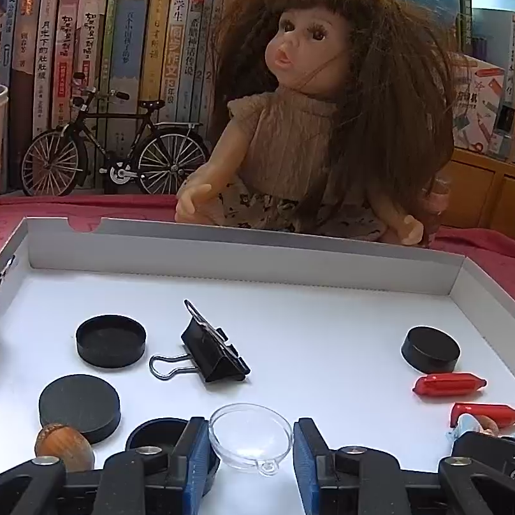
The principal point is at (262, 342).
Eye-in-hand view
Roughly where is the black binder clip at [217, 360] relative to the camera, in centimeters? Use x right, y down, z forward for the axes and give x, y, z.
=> (-1.7, 2.0, 21.3)
